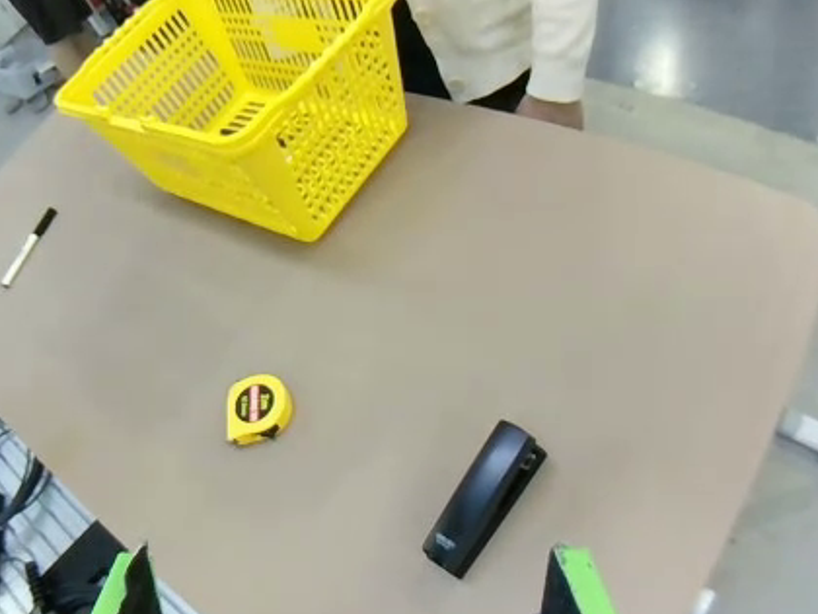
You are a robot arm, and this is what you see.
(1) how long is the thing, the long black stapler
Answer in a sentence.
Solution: My estimate is 11.4 centimetres.
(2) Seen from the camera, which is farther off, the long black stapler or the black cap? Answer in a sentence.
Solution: It's the black cap.
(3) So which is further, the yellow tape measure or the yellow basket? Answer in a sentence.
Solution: The yellow basket lies farther out.
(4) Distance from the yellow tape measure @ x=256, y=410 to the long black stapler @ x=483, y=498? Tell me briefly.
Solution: ~23.3 centimetres
